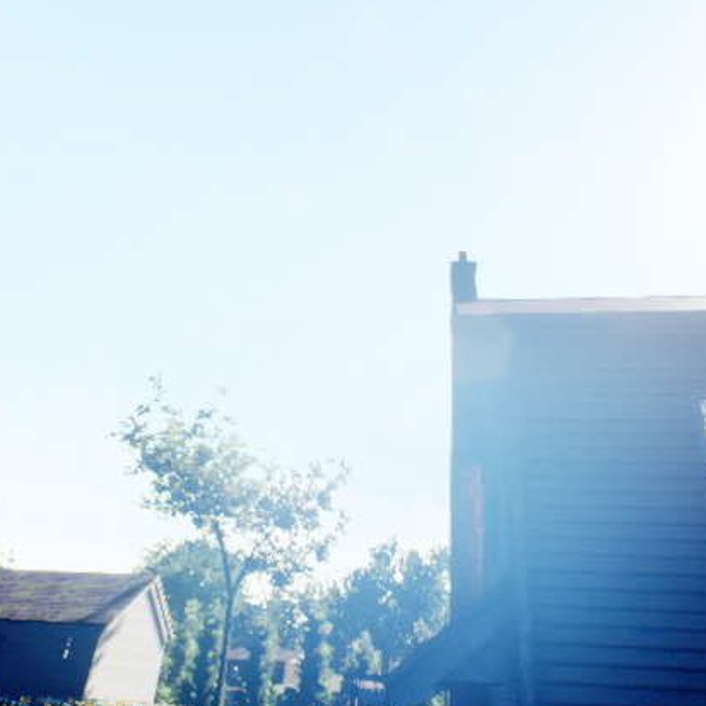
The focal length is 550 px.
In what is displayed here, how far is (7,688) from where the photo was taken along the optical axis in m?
38.4

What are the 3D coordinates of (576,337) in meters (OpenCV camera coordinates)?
(2.72, -0.16, 6.45)

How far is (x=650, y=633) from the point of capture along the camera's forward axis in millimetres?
4717

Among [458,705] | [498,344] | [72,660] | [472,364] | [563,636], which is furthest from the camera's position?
[72,660]

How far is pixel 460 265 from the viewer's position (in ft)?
44.0

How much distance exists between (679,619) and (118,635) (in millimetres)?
46279

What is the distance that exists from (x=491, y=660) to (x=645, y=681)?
4.52 ft

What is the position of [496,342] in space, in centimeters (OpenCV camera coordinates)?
(180, -9, 669)

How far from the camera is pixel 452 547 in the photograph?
32.1 feet

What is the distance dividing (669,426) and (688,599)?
183 cm

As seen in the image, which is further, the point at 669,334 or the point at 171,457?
the point at 171,457

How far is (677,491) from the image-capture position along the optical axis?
5375 millimetres

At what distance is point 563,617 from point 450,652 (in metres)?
1.14

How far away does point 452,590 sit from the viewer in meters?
9.39

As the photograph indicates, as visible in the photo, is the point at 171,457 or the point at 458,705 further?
the point at 171,457

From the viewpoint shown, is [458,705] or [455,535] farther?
[455,535]

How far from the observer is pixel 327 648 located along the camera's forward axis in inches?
2093

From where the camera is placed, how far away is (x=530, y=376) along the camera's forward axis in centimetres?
638

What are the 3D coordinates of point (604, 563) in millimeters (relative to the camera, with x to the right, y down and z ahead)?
(2521, 2113, 5117)

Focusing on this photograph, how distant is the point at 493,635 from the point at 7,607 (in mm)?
49442

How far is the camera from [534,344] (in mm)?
6615

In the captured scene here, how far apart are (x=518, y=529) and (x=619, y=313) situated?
2755mm

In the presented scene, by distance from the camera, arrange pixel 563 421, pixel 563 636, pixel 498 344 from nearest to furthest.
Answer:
pixel 563 636 < pixel 563 421 < pixel 498 344
